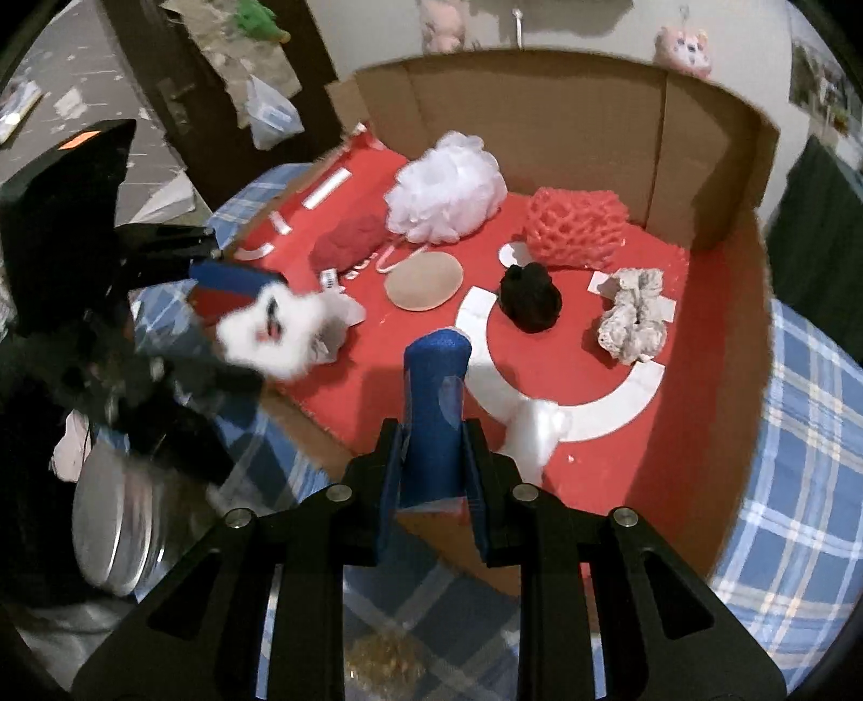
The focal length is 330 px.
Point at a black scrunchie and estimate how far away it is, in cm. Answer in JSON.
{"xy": [528, 297], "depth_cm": 17.8}
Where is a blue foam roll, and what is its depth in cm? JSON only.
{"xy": [436, 358], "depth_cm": 13.1}
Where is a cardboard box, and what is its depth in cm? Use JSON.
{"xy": [684, 152], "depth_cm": 14.5}
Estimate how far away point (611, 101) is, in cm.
15.4
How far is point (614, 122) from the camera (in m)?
0.166
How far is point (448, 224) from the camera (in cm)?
23.0
